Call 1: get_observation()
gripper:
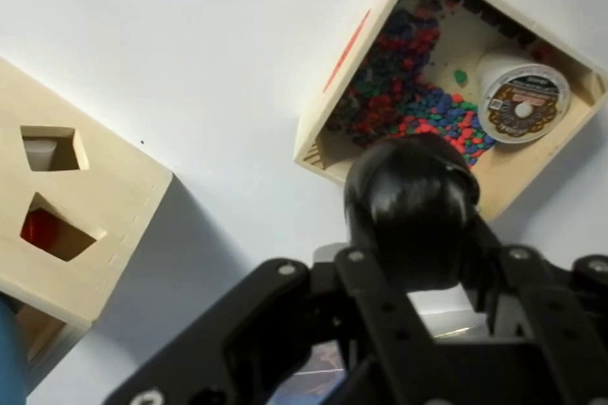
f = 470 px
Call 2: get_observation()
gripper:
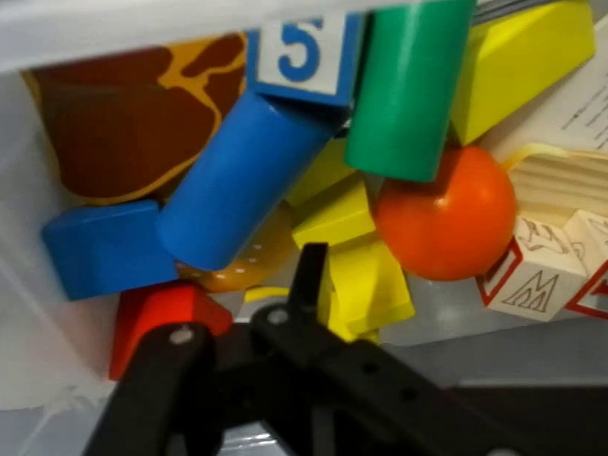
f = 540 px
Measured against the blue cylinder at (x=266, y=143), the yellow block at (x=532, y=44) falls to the right in the image.
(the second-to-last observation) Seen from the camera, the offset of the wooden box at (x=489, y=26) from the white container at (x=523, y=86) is 0.009 meters left, 0.044 meters up and 0.030 meters forward.
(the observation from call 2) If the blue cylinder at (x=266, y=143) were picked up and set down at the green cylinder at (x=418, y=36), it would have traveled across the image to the right.
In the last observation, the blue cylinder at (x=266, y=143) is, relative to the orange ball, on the left.
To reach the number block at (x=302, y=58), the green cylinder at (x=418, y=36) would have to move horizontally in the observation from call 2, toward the left.
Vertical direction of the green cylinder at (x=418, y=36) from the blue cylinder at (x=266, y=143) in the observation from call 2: up
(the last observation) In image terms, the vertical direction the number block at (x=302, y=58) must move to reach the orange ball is down.
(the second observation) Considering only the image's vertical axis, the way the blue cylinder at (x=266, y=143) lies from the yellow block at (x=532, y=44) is down.
